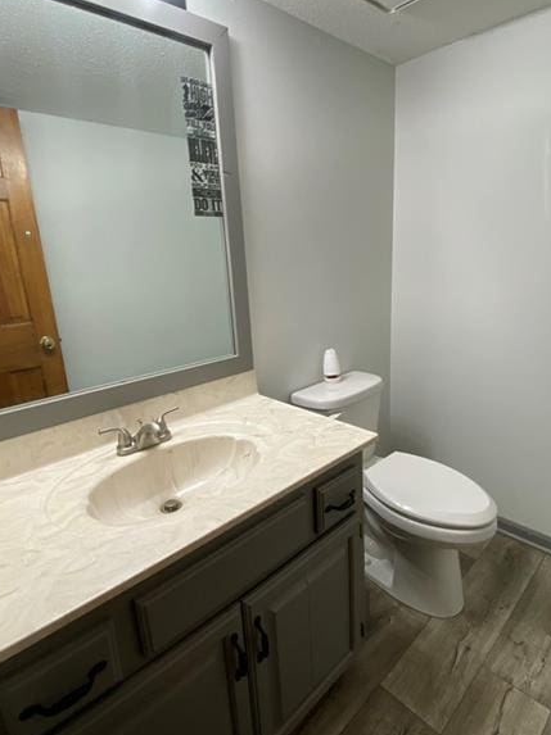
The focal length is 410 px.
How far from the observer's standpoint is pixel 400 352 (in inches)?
82.7

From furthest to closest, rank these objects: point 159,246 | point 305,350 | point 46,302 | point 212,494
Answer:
1. point 305,350
2. point 159,246
3. point 46,302
4. point 212,494

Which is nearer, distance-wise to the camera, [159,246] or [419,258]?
[159,246]

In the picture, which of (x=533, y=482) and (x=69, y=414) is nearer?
(x=69, y=414)

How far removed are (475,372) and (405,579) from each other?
0.93 m

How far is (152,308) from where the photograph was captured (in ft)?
4.20

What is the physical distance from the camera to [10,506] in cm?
91

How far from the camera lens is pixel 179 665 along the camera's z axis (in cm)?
80

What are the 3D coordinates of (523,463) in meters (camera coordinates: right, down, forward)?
(1.09, 0.42, 1.76)

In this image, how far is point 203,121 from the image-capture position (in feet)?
4.07

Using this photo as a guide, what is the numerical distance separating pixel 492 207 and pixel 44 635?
1901mm

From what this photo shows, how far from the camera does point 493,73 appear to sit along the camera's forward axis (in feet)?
4.94

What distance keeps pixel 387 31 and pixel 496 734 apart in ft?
7.70

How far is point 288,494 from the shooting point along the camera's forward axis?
0.93m

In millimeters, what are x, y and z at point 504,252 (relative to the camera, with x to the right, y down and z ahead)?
(945, -480, 1623)

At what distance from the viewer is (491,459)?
186cm

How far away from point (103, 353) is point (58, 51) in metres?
0.79

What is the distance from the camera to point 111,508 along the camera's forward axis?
1.02 meters

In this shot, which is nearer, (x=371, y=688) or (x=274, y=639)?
(x=274, y=639)

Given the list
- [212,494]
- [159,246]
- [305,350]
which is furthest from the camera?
[305,350]

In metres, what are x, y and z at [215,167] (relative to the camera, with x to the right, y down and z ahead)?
(-0.19, -0.64, 1.28)

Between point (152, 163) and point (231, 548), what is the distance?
3.60ft

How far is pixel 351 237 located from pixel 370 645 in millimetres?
1577
